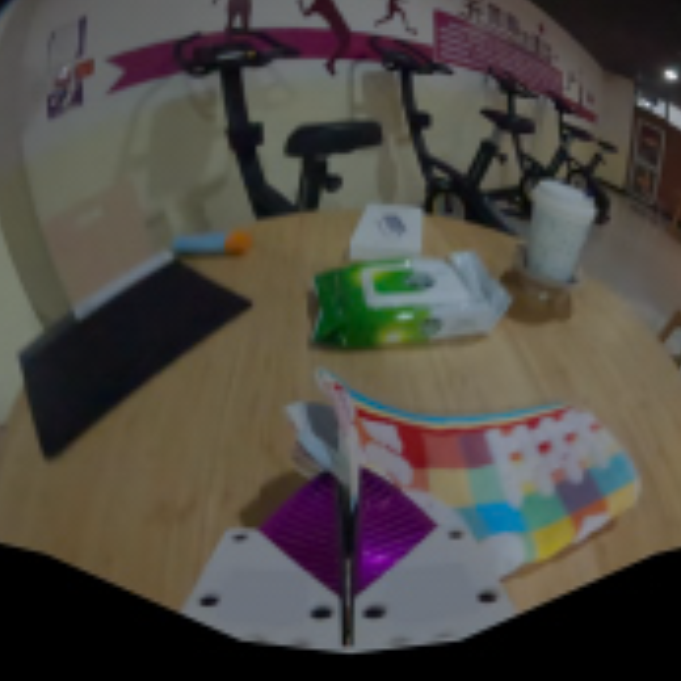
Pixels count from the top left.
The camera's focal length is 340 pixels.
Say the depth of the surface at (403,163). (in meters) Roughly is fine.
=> Approximately 2.30 m.
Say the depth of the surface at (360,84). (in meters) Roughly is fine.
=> Approximately 1.75 m.
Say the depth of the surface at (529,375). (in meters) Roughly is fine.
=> Approximately 0.32 m.
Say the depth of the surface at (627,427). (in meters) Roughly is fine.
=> Approximately 0.25 m.
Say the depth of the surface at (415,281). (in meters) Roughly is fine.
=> Approximately 0.37 m.
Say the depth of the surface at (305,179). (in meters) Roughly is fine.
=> Approximately 1.04 m.
